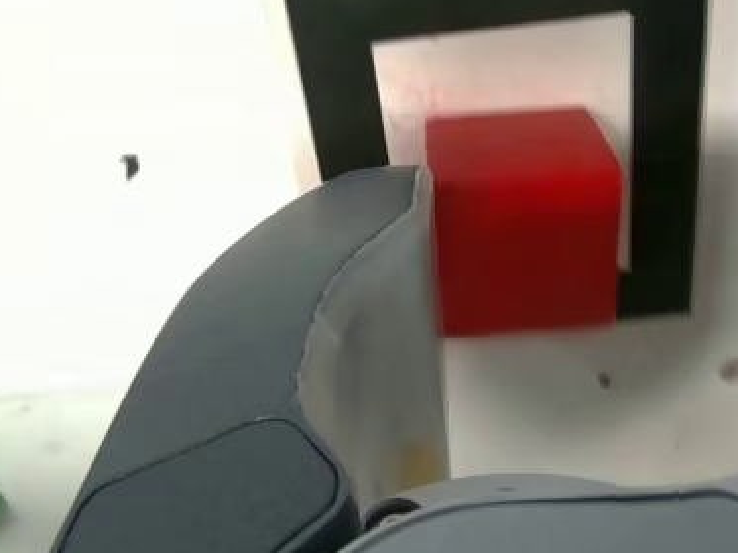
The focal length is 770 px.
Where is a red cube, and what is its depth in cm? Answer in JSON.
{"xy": [530, 184], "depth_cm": 15.5}
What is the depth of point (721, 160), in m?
0.20
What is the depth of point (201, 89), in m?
0.19
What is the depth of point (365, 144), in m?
0.19
